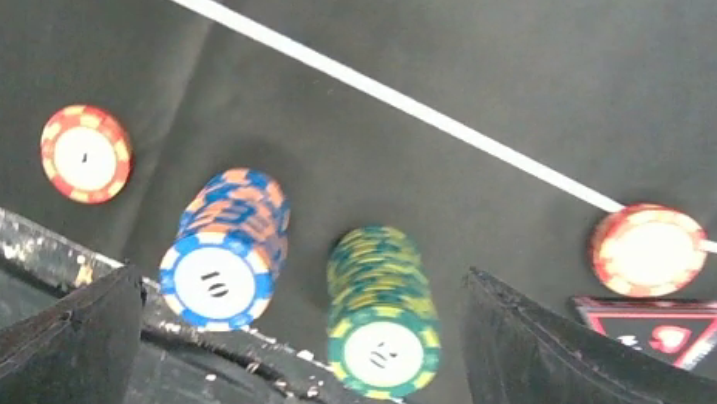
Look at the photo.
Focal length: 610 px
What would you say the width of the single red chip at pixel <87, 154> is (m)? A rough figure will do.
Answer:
about 0.04m
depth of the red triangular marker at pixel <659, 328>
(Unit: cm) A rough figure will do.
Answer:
about 27cm
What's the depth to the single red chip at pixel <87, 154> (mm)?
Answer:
about 266mm
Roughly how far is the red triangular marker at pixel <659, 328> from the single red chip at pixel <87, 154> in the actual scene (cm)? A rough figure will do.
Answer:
about 26cm
